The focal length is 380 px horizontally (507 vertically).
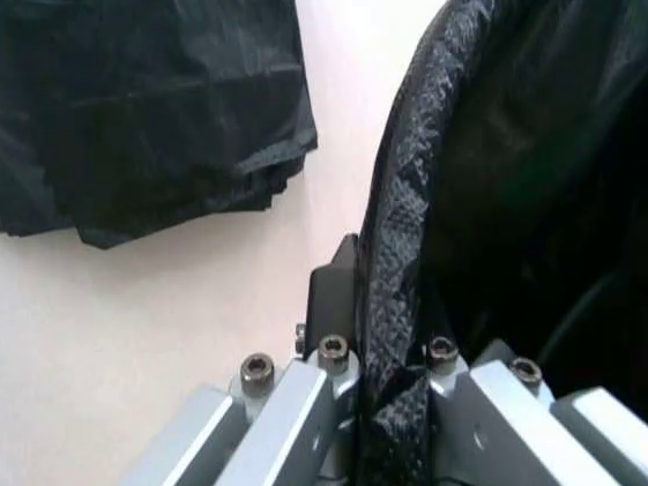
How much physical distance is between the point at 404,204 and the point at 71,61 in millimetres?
380

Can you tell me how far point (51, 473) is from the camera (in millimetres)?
433

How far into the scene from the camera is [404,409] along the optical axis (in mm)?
89

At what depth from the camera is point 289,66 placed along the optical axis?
1.542 ft

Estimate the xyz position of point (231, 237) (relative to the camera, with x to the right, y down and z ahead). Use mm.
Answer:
(-126, -5, 514)

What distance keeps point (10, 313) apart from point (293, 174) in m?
0.33

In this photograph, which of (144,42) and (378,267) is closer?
(378,267)

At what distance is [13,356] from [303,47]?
1.440 ft

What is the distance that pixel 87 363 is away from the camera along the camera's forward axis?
0.44 m

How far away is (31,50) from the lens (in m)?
0.34

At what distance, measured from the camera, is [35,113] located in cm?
35.3

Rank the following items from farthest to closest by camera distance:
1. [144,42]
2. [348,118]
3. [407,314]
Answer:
[348,118], [144,42], [407,314]

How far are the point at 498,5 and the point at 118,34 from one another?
14.54 inches

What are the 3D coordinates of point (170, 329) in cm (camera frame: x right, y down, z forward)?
(-20.0, 8.5, 48.7)

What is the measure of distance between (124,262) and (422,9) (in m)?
0.53

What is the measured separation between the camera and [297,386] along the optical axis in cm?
8.0

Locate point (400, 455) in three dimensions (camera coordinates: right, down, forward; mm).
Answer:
(18, 38, 87)

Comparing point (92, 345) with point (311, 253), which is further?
point (311, 253)

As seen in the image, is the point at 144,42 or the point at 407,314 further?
the point at 144,42

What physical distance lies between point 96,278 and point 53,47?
0.19 meters

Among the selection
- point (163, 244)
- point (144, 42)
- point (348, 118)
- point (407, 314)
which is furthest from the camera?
point (348, 118)

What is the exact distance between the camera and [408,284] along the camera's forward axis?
0.10 metres

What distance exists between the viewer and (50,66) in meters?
0.35
